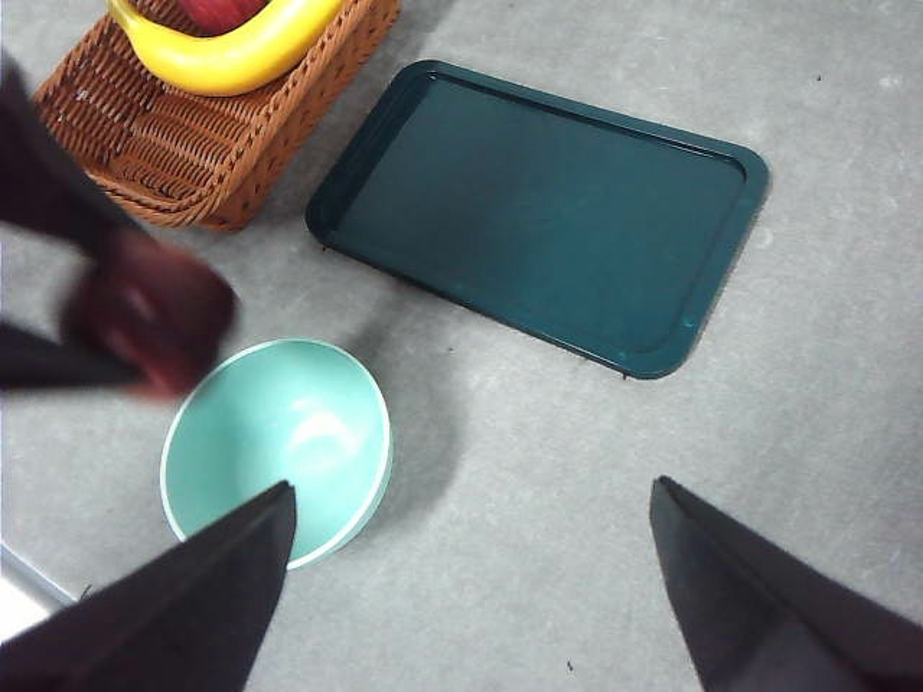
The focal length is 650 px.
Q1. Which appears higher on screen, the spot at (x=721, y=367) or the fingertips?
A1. the spot at (x=721, y=367)

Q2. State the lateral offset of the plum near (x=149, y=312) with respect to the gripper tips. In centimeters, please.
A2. left by 10.8

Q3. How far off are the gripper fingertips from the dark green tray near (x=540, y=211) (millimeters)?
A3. 315

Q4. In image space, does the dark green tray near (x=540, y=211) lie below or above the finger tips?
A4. above

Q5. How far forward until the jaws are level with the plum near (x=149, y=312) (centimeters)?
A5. 10.1

